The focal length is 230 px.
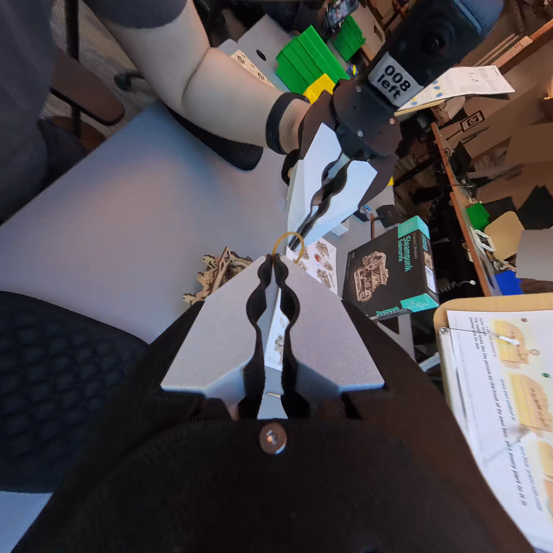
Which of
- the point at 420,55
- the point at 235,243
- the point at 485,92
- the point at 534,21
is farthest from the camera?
the point at 534,21

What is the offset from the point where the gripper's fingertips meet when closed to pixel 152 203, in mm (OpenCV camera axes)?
(-169, -87, 164)

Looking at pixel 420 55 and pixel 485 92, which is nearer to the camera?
pixel 420 55

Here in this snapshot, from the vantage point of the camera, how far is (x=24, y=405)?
18.1 cm

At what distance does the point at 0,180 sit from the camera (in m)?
0.248

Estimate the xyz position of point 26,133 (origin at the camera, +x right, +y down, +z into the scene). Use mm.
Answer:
(-271, -155, 251)

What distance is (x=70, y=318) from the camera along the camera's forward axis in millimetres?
214

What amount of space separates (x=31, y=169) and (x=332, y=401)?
16.18 inches

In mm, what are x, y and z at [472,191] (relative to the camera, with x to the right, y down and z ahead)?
(1962, -851, 2319)

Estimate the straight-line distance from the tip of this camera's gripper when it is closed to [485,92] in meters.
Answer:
1.374

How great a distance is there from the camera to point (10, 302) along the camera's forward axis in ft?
0.637

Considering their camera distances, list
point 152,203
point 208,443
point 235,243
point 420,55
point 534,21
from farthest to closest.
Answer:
1. point 534,21
2. point 235,243
3. point 152,203
4. point 420,55
5. point 208,443

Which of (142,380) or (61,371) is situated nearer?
(142,380)

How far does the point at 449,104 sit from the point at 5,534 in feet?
15.908

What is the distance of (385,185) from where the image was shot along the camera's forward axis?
0.661ft

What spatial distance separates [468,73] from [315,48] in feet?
2.694

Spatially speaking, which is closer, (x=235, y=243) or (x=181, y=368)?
(x=181, y=368)

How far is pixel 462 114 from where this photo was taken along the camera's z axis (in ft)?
12.188

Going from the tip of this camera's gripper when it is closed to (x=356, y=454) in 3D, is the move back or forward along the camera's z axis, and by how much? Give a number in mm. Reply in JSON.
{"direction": "back", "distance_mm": 106}

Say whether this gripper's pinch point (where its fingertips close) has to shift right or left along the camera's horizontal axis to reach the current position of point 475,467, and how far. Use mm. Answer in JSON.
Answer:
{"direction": "right", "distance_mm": 44}

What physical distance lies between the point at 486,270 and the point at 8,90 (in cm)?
227.7

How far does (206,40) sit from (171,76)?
0.232ft

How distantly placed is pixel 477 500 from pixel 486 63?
7380mm

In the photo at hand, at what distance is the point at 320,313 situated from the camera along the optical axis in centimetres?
8.9

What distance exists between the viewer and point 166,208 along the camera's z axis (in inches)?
12.89

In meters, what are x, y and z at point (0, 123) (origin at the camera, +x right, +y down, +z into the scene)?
(-0.259, -0.143, 0.218)

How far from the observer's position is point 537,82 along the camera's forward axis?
4.942 metres
